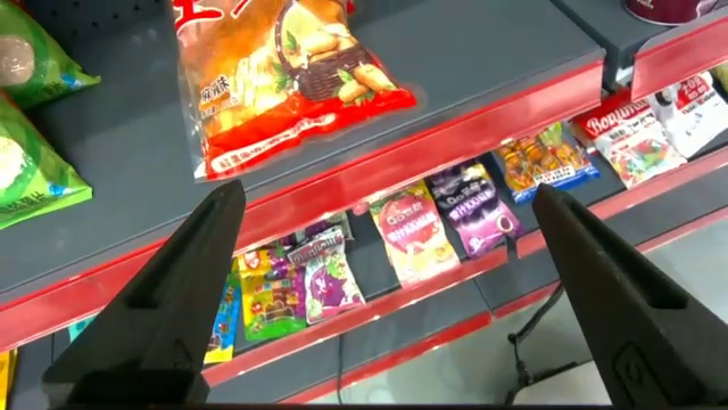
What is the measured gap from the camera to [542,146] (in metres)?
0.676

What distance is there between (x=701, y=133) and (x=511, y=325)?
1.951 ft

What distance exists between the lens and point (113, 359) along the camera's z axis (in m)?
0.067

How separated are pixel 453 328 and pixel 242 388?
1.788 feet

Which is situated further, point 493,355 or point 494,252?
point 493,355

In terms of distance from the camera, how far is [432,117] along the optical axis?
0.287 m

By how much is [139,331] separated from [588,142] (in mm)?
776

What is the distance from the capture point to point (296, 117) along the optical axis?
0.918 ft

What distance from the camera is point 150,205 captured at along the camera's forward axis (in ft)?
0.973

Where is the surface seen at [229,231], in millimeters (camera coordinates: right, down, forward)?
(-40, 5, 112)

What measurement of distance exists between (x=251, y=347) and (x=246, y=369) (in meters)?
0.040

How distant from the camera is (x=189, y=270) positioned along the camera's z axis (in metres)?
0.087

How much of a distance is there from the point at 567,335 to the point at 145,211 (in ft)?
3.427

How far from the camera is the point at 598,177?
2.191 feet

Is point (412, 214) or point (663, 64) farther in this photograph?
point (412, 214)

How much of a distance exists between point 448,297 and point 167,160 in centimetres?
80.8

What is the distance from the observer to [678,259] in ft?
3.458

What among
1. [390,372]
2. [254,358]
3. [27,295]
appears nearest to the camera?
[27,295]

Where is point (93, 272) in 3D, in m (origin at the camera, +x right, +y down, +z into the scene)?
(-0.203, 0.043, 0.284)

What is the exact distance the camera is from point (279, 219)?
0.962 ft

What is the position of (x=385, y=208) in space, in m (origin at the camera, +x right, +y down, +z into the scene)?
(0.038, -0.010, 0.659)

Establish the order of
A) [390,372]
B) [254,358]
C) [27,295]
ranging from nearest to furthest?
[27,295] < [254,358] < [390,372]

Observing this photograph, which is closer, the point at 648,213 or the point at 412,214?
the point at 412,214
